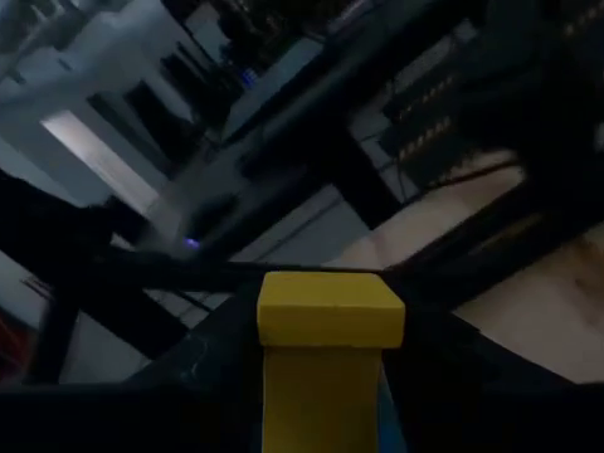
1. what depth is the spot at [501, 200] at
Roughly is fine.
About 16in
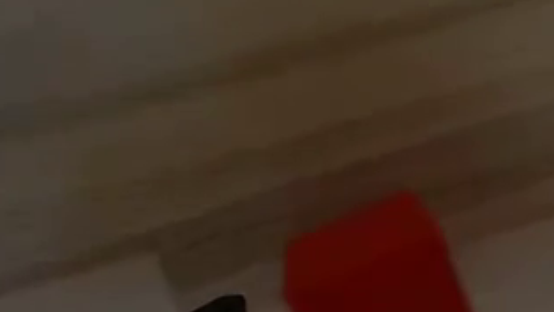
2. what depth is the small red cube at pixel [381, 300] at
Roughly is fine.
About 4in
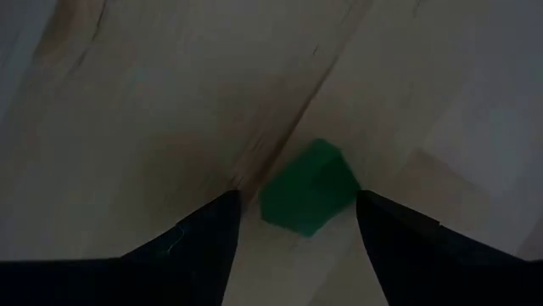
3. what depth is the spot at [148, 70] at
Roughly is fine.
About 4in
